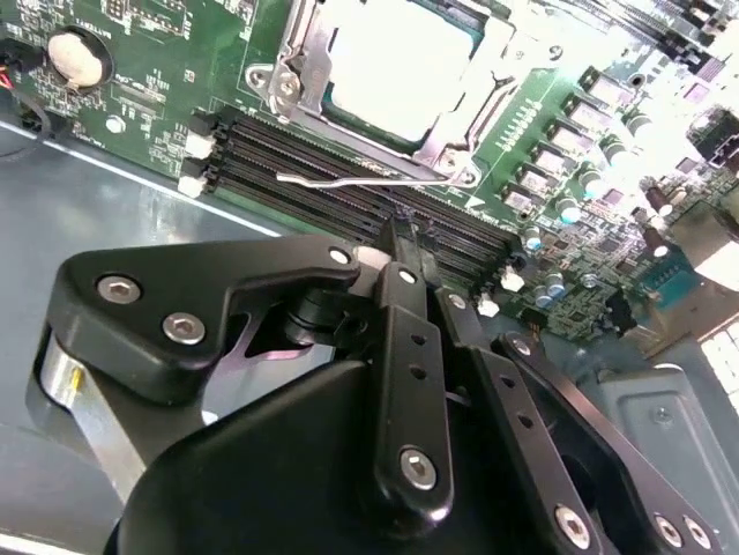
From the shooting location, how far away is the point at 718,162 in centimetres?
16.8

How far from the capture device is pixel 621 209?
0.646 feet

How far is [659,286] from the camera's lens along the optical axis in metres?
0.21

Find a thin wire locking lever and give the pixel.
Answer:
[348,180]

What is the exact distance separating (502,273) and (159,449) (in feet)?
0.57

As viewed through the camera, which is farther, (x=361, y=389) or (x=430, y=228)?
(x=430, y=228)

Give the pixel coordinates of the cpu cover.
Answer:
[456,139]

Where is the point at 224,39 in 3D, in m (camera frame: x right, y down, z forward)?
(-0.053, -0.087, 0.168)

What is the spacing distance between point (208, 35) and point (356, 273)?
0.12 metres

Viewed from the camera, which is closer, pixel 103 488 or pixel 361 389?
pixel 361 389

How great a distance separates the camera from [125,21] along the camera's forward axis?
0.17m

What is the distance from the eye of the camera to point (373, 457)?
2.45 inches

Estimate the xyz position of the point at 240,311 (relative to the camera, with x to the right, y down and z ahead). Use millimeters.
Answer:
(-25, 7, 92)

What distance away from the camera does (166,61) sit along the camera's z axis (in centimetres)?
17.6

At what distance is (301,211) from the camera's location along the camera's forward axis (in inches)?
8.41

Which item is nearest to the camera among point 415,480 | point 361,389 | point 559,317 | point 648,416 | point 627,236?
point 415,480

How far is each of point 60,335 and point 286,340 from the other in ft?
0.16

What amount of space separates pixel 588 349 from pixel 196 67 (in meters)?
0.24

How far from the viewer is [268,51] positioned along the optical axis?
16.9cm
